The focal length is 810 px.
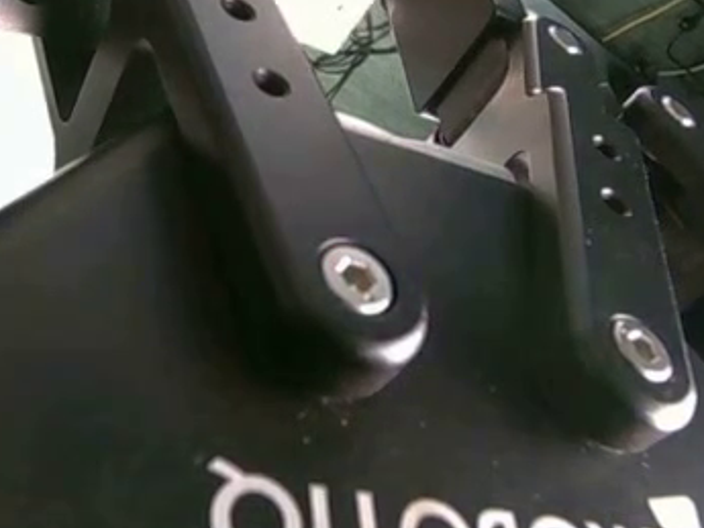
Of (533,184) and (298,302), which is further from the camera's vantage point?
(533,184)

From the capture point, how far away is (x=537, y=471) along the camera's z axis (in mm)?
79

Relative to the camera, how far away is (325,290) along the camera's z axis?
0.228 ft

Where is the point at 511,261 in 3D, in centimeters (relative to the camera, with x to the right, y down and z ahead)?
(1.8, 0.0, 9.5)

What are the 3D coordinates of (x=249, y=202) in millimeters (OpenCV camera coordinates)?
(-9, -6, 73)

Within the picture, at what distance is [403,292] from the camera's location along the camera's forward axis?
74 mm

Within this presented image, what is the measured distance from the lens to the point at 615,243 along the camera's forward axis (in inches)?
3.76

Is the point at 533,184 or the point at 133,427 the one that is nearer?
the point at 133,427

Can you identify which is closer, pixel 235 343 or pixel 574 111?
pixel 235 343

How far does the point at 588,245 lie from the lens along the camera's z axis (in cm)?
9.3

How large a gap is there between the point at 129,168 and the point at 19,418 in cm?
2.9

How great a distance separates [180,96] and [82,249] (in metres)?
0.021

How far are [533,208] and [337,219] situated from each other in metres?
0.036

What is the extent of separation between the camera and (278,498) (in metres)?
0.065

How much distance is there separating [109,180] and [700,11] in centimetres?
171.8

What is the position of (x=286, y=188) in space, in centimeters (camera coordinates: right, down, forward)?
(-0.6, -0.7, 7.5)

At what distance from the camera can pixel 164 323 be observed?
7.0 centimetres

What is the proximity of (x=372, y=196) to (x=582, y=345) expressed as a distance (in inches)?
1.01

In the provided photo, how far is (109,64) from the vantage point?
0.327 ft

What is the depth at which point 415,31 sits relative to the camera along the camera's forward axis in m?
0.154

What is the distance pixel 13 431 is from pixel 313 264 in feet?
0.090
